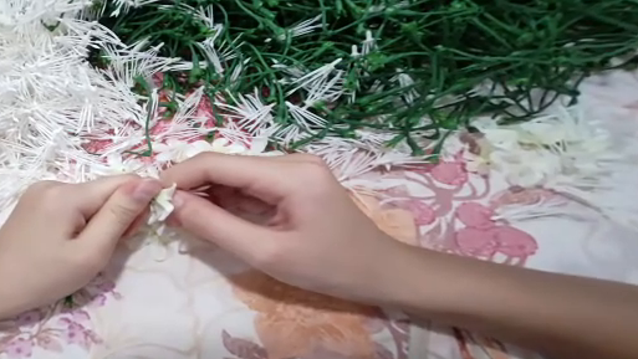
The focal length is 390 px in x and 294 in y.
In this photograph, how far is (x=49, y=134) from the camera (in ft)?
0.614

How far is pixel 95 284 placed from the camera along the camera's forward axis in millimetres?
183

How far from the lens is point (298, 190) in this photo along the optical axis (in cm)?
16.8

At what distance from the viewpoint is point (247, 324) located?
0.675ft

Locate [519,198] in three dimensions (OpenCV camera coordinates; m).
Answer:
(0.093, 0.015, 0.293)

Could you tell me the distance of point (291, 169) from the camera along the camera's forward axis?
0.552 ft

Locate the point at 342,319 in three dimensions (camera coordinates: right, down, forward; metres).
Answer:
(0.010, 0.092, 0.225)

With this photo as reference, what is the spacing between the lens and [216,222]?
165 mm

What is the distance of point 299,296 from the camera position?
22.2cm

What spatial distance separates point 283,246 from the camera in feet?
0.545

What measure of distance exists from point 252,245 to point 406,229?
0.113 metres

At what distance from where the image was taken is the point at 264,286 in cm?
21.8

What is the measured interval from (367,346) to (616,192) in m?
0.176

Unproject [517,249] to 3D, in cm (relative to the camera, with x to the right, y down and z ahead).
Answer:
(8.9, 4.8, 27.9)
